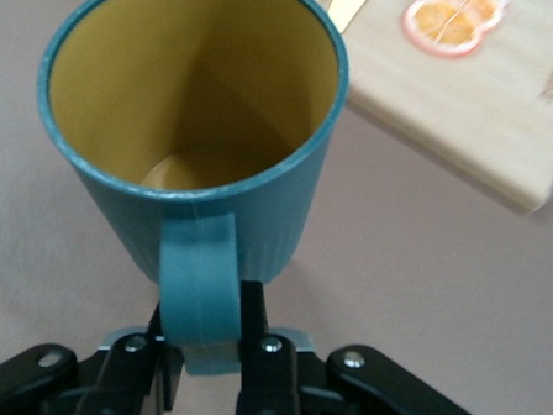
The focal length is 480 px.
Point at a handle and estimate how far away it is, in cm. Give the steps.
Location: (199, 271)
Edge pixels: (161, 296), (239, 293)
Size in the image = √((239 - 161)² + (296 - 293)²) = 78 px
Real size ≈ 1.8 cm
Distance from the camera = focal length · real size / size in the image = 480 · 1.8 / 78 = 11.1 cm
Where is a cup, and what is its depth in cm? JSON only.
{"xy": [194, 83], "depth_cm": 18.4}
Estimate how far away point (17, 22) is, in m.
0.326
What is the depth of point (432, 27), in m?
0.350
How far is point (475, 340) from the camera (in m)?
0.241
